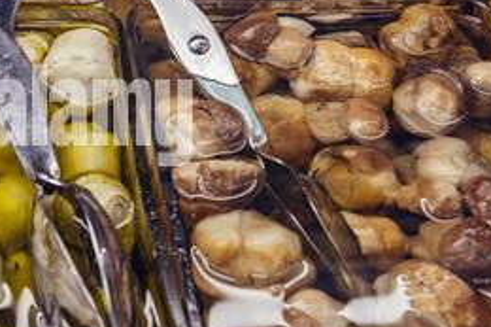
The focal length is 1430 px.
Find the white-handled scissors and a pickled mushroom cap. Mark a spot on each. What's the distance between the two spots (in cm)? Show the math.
White-handled scissors: pixel (204, 46), depth ≈ 68.6 cm
Pickled mushroom cap: pixel (248, 246), depth ≈ 63.5 cm
Gap in the image plane ≈ 9.3 cm
Depth gap = 68.6 - 63.5 = 5.1 cm
Distance = sqrt(gap in the image plane^2 + depth gap^2) = sqrt(9.3^2 + 5.1^2) = 10.6 cm
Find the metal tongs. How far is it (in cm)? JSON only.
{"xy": [48, 180], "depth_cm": 62.4}
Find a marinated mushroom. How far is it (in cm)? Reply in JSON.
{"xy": [435, 314], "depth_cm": 60.9}
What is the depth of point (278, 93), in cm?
72.2
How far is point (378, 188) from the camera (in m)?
0.664
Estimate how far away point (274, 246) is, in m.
0.633
